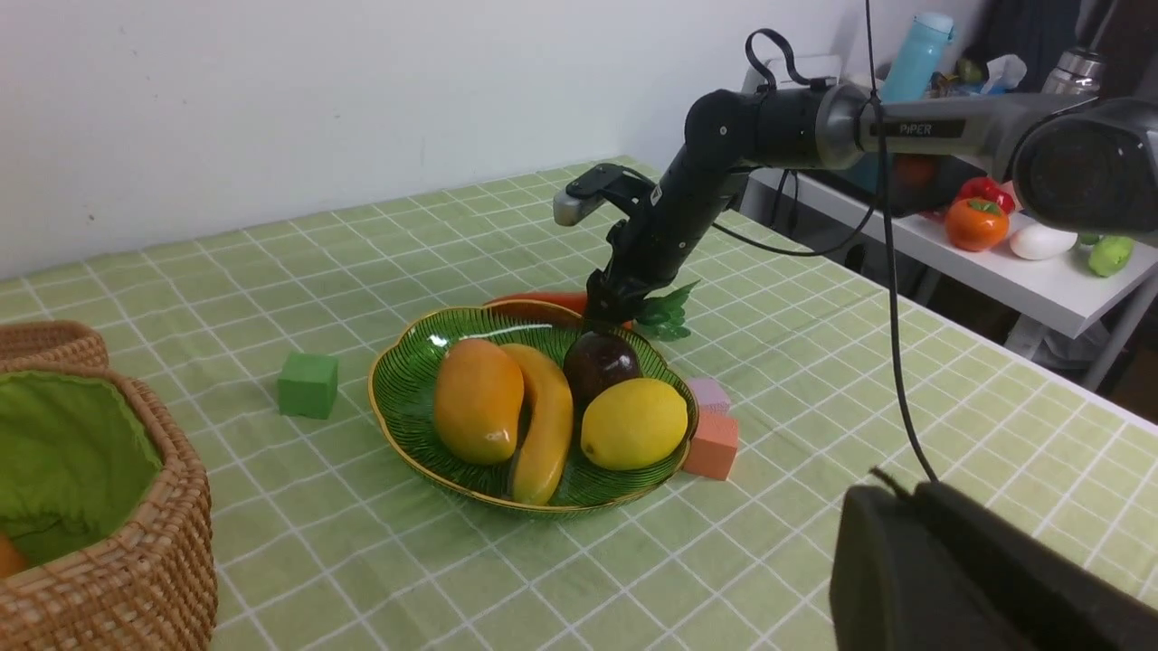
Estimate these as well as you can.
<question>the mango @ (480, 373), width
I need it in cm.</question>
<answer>6.2 cm</answer>
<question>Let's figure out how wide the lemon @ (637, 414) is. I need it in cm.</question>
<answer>7.6 cm</answer>
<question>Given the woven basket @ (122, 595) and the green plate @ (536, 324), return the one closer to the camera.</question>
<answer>the woven basket</answer>
